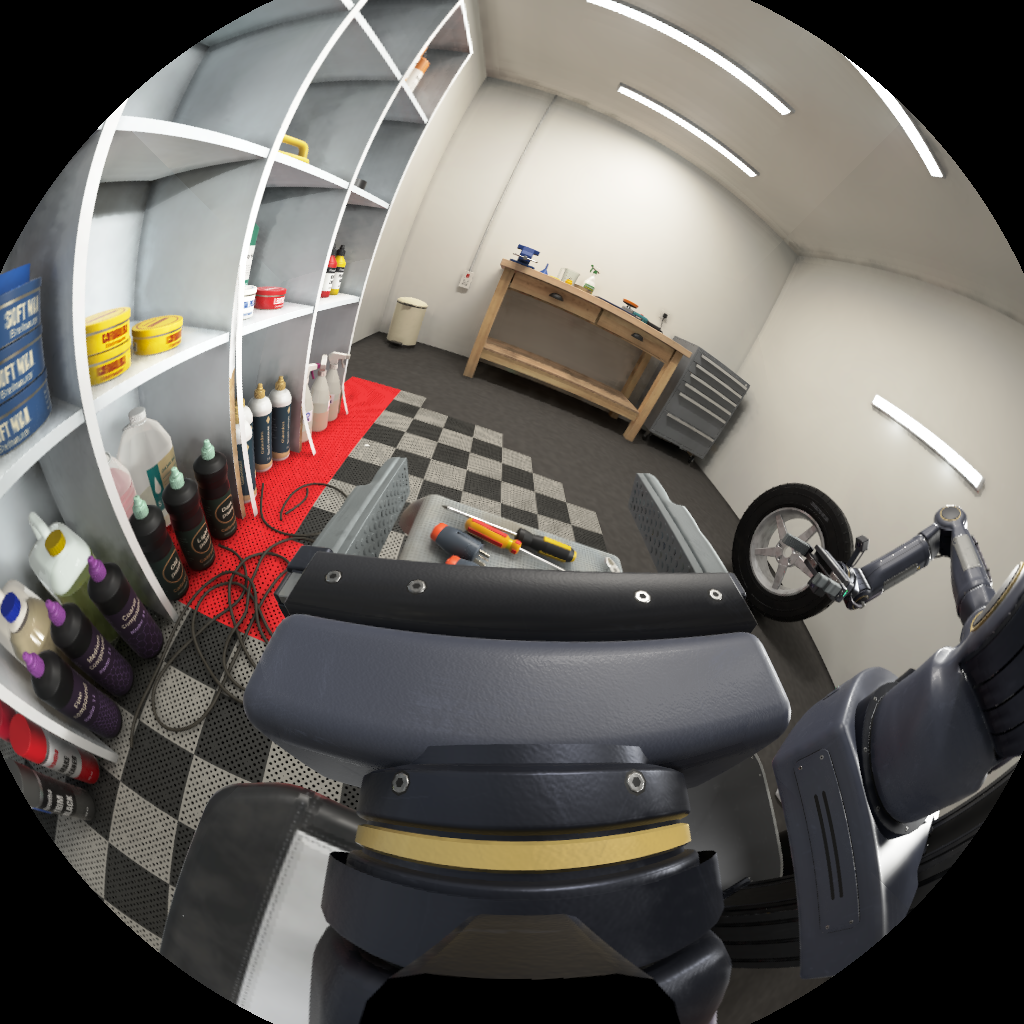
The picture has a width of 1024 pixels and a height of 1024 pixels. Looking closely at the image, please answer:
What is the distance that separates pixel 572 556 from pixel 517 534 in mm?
106

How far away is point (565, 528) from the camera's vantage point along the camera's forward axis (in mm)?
1311

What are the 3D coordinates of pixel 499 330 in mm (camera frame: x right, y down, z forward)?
(-105, -1524, 2582)

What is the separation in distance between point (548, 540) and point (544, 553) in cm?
2.4

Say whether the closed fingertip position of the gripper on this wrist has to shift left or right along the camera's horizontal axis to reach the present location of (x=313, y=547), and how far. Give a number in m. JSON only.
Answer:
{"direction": "left", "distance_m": 0.065}

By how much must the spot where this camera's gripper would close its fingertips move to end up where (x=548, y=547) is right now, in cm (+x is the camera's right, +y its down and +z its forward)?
(5.8, 7.6, 42.1)

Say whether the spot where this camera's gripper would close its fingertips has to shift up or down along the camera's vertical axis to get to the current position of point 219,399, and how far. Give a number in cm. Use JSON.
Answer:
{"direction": "up", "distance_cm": 23.6}

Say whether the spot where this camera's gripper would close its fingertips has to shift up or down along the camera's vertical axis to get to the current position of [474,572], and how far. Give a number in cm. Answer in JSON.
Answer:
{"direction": "down", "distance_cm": 2.8}

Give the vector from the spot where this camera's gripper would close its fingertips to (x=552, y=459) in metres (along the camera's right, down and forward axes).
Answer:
(0.208, -0.261, 1.605)

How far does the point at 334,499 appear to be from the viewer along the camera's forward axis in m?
0.95

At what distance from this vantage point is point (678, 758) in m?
0.04

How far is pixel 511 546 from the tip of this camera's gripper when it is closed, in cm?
40.4

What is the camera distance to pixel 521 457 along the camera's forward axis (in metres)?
1.62

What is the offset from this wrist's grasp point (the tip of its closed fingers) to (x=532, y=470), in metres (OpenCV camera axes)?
(0.092, -0.180, 1.426)

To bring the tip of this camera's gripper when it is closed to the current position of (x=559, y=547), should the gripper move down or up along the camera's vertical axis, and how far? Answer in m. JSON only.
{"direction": "down", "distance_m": 0.077}

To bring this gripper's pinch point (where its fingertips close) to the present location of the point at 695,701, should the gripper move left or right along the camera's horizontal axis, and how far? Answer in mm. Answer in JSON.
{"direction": "right", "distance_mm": 28}

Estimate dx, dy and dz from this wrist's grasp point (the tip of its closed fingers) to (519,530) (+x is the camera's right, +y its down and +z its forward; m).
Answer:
(0.008, 0.046, 0.421)

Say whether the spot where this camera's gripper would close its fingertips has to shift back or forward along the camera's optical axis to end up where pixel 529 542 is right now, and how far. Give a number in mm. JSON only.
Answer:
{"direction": "forward", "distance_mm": 421}

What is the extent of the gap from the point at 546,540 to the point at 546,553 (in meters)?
0.02

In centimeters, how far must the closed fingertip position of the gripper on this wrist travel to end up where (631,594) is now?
9.9
